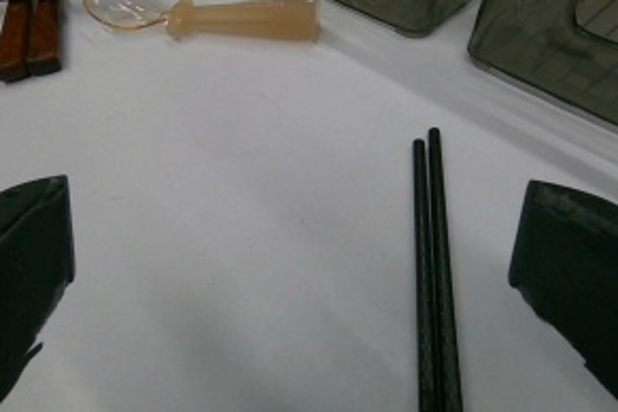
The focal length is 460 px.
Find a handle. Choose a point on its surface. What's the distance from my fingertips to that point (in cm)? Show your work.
Where the fingertips would meet: at (280, 184), depth ≈ 11.2 cm
Handle: at (279, 20), depth ≈ 22.8 cm
Forward = object depth - fingertip depth = 22.8 - 11.2 = 11.6 cm
Right of the fingertips ≈ 0.9 cm
Down from the fingertips ≈ -7.4 cm
Distance = √(forward² + right² + down²) = √(11.6² + 0.9² + (-7.4)²) = 13.8 cm
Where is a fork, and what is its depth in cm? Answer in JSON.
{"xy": [43, 58], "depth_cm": 23.1}
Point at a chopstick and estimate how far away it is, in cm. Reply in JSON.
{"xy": [436, 321], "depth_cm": 13.2}
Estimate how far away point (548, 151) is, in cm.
17.0
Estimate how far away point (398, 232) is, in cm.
15.4
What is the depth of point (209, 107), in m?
0.206
